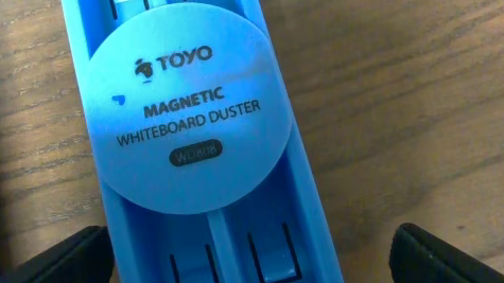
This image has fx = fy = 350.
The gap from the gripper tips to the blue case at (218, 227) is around 16 mm.
